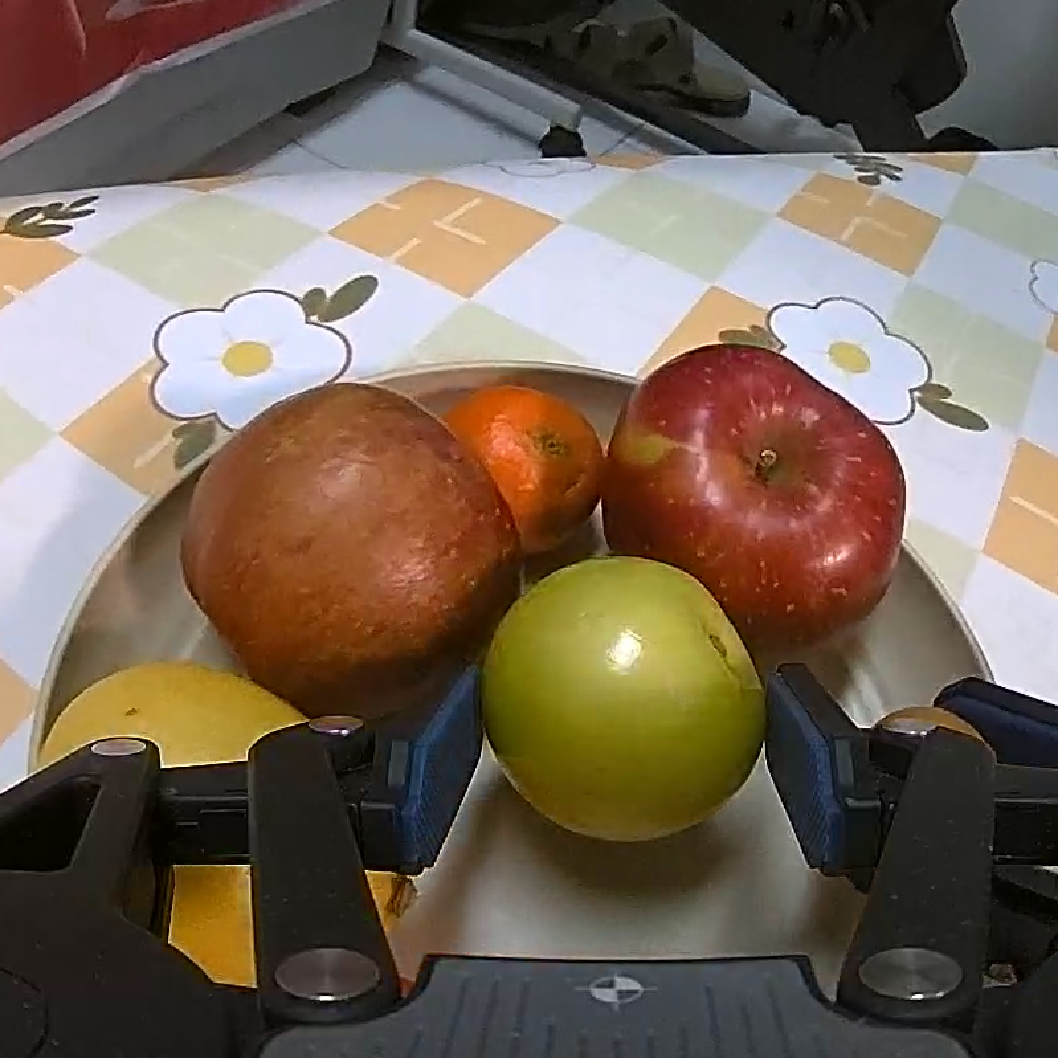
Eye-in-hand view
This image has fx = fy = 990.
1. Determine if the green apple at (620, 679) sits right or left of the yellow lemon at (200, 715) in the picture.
right
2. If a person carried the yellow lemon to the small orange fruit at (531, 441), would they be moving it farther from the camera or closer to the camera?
farther
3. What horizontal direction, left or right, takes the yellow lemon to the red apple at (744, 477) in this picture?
right
